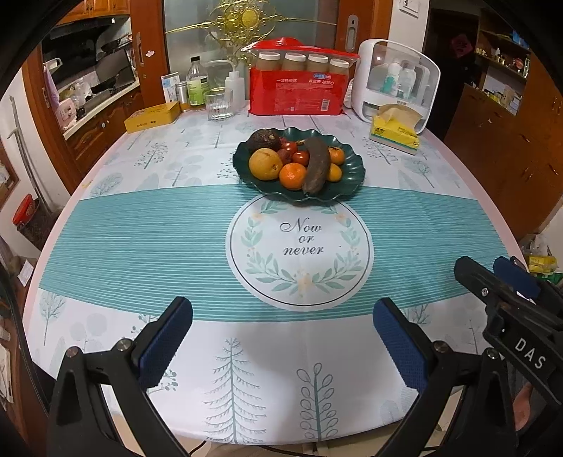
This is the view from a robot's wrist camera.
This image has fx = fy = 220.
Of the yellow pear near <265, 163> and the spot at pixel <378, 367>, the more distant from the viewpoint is the yellow pear near <265, 163>.
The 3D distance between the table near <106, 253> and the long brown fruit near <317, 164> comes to 36.1 cm.
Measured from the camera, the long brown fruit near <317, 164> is 30.8 cm away.
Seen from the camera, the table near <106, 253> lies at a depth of 26.1 cm.
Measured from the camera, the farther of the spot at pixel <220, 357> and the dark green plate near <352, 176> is the dark green plate near <352, 176>.
